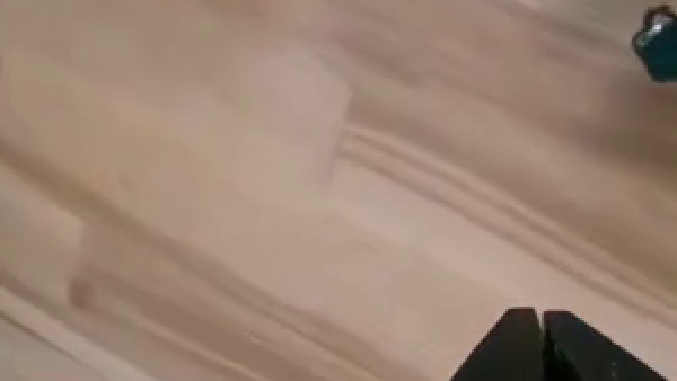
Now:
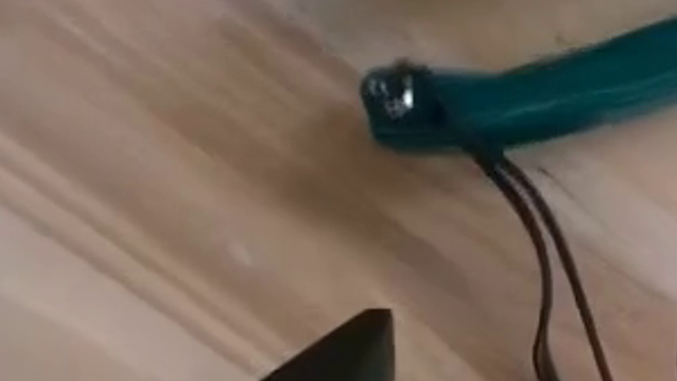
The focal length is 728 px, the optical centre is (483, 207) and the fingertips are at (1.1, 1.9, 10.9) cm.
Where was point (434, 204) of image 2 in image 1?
out of view
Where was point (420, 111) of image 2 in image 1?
[668, 33]
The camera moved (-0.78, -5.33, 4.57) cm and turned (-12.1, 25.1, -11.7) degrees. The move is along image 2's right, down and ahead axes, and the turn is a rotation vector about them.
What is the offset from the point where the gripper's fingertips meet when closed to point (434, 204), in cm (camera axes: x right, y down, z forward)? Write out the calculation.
Match in image 1: out of view, so can't triangulate
Depth by eye ≈ 13.2 cm
Right of the camera = (x - centre x) · depth / focal length = (434 - 483) · 13.2 / 728 = -0.9 cm
Down from the camera = (y - centre y) · depth / focal length = (204 - 207) · 13.2 / 728 = -0.1 cm
Offset = (right, down, depth) - fingertips = (-0.9, -0.1, 13.2) - (1.1, 1.9, 10.9) = (-2.0, -2.0, 2.3) cm
If I closed now, would that point be between the fingertips? no
